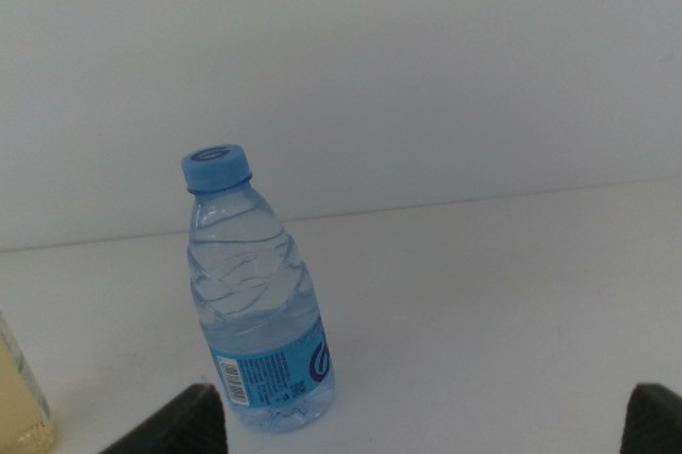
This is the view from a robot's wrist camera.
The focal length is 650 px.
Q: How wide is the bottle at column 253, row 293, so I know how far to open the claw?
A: ~62 mm
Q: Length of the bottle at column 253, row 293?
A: ~167 mm
